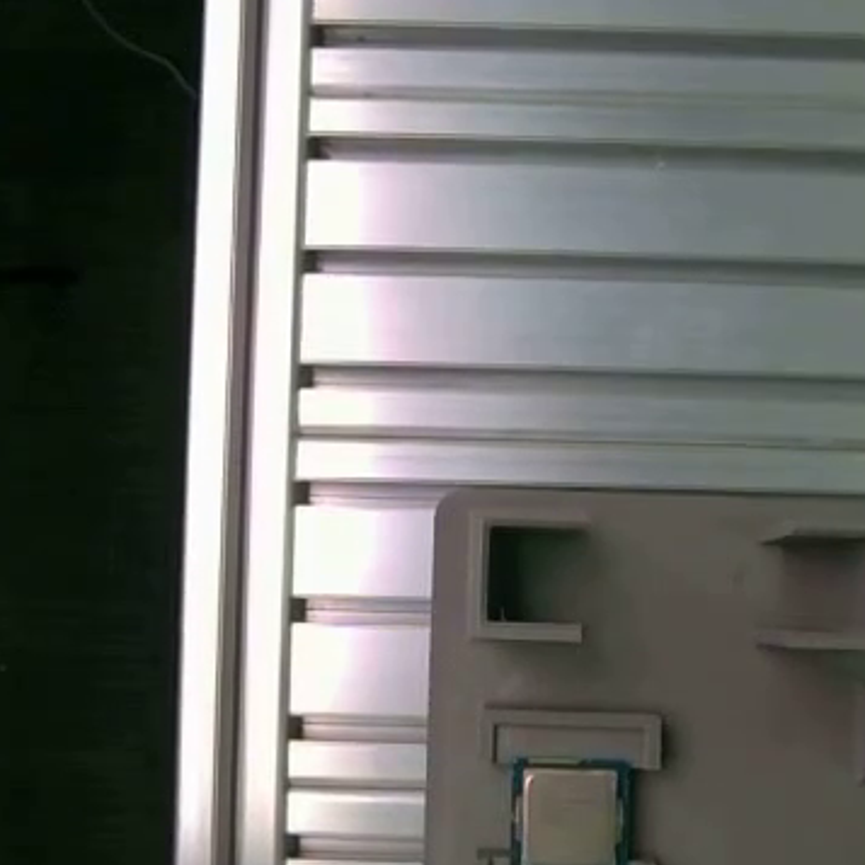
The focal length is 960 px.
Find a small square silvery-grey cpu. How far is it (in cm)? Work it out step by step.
Location: (570, 808)
Endpoints: (514, 817), (626, 817)
Span in pixels = 626 - 514 = 112 px
True span ≈ 3.5 cm
Distance = focal length * true span / span in pixels = 960 * 3.5 / 112 = 30.0 cm
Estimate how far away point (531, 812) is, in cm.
30.4
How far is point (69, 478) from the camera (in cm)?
119.2
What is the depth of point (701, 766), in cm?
31.8
